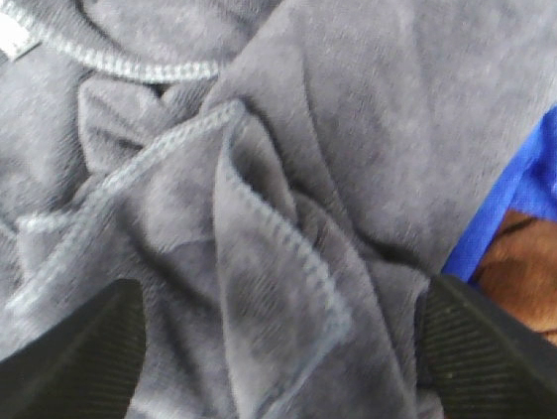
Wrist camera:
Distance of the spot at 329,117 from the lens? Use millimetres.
165 millimetres, roughly.
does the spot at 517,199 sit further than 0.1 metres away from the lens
Yes.
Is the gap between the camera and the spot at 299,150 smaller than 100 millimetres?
No.
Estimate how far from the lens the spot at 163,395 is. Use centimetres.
That's 15.5 centimetres.
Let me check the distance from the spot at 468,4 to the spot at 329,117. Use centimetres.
Roughly 5.7 centimetres.
